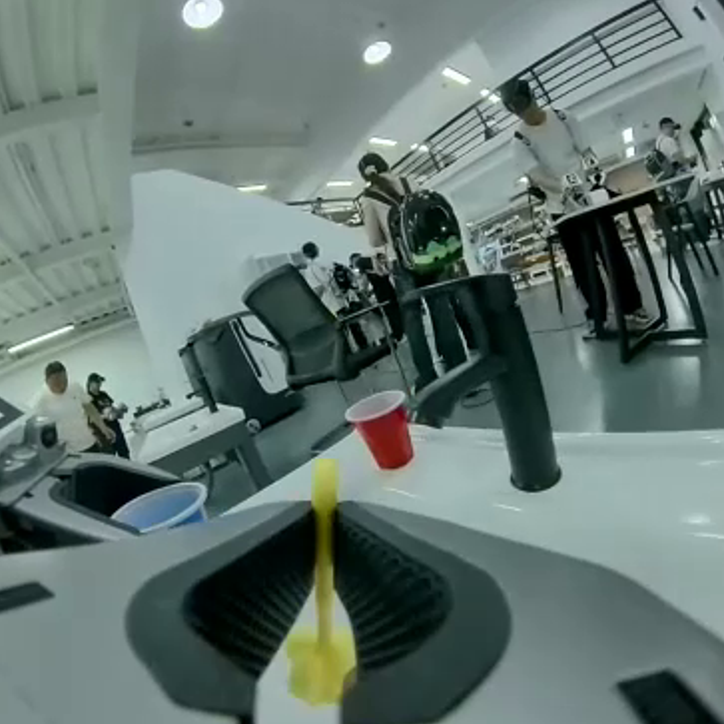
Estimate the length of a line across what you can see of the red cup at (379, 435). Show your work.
Actual size ≈ 9.3 cm
Edges: (374, 395), (383, 468)
Size in pixels = √((383 − 374)² + (468 − 395)²) = 74 px
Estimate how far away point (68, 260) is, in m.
2.680
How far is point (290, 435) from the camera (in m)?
2.243
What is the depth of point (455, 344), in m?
1.797
